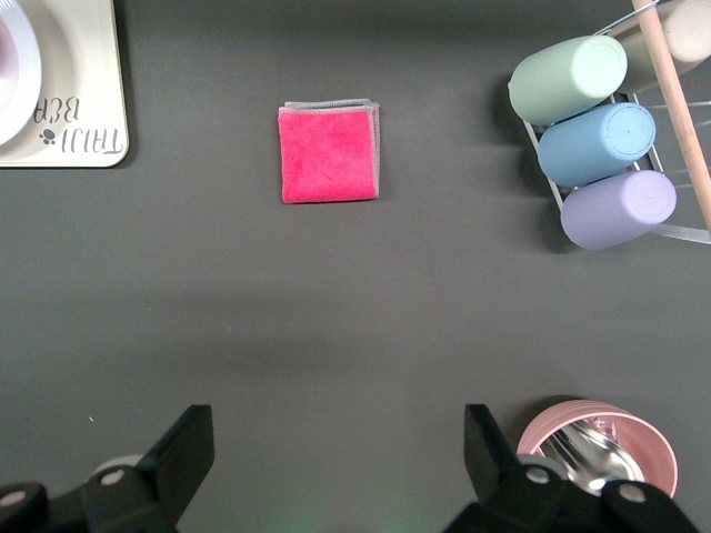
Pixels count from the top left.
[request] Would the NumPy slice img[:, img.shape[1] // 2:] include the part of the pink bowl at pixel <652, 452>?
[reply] Yes.
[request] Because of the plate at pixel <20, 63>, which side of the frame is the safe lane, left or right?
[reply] Right.
